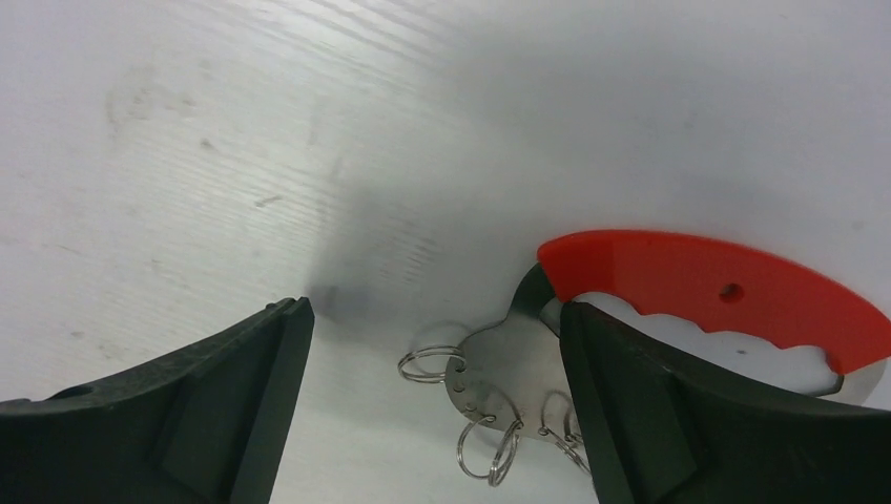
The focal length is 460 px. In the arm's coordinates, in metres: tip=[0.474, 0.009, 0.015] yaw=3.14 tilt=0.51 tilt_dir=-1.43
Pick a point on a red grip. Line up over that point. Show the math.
Red grip: at (706, 280)
Spot straight below the gripper: (433, 302)
Gap right in the picture ≈ 0.085 m
Gap up in the picture ≈ 0.012 m
Picture right, in the arm's axes = (cos(yaw), sin(yaw)) = (cos(3.14), sin(3.14)) = (-1.000, 0.002)
Picture up, in the arm's axes = (-sin(yaw), cos(yaw)) = (-0.002, -1.000)
Move = gap right × picture right + gap up × picture up = 0.085 × (-1.000, 0.002) + 0.012 × (-0.002, -1.000) = (-0.085, -0.012) m
New position = tip + move = (0.474, 0.009) + (-0.085, -0.012) = (0.389, -0.003) m
Length of the move = √((-0.085)² + (-0.012)²) = 0.086 m
Lined up to begin with (within 0.02 m)? 0.086 ≥ 0.02, so no
